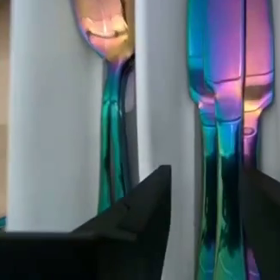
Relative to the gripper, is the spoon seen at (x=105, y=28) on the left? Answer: Yes
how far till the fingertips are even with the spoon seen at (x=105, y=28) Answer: 0.062 metres or so.
